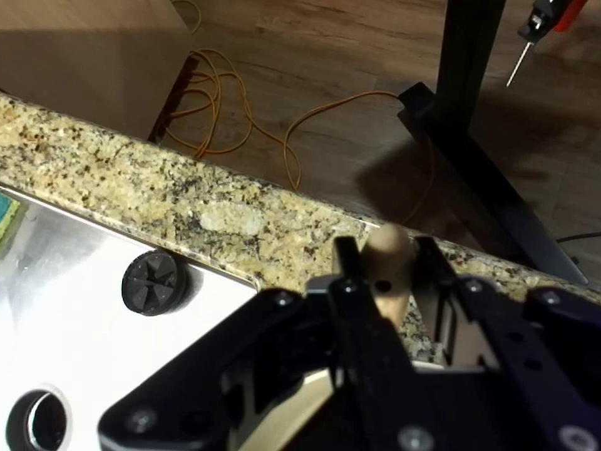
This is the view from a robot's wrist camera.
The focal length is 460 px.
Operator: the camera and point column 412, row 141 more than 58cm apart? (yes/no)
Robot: Yes.
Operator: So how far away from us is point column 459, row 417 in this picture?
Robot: About 8.4cm.
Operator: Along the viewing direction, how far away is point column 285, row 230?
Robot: About 42.2cm.
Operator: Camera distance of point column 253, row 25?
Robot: About 152.3cm.
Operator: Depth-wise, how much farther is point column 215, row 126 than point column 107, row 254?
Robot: About 82.7cm.
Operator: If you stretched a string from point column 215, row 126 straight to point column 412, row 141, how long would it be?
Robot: About 61.2cm.
